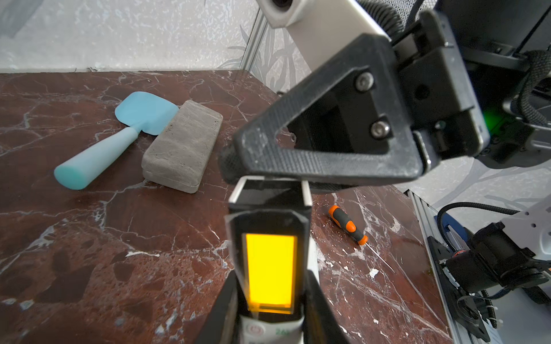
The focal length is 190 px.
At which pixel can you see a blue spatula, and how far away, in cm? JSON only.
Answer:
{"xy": [119, 139], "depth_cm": 23.2}

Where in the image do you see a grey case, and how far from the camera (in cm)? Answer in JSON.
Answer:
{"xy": [182, 145], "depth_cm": 25.5}

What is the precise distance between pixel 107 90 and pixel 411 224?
27.82 inches

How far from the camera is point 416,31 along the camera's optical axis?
0.296 ft

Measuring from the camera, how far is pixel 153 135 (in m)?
0.283

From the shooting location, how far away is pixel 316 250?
0.972 ft

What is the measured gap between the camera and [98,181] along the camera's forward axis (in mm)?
210

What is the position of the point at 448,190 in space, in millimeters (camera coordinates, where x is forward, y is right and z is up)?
(640, 576, -60)

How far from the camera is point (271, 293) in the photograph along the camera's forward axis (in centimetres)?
7.5

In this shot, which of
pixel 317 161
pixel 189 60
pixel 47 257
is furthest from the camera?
pixel 189 60

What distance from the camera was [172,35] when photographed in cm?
44.3

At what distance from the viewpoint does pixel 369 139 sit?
8.9 centimetres

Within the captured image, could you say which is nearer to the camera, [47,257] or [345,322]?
[47,257]

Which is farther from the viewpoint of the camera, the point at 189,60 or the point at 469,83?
the point at 189,60

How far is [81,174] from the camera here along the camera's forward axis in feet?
0.587

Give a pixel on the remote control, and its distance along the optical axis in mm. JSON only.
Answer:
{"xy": [269, 268], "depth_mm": 71}

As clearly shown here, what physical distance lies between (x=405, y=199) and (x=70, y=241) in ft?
2.429

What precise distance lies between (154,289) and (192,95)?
35.6 centimetres

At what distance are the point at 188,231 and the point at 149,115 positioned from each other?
0.188 m

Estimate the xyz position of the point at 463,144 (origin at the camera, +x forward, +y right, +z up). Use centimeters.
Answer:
(8.6, 8.4, 1.1)
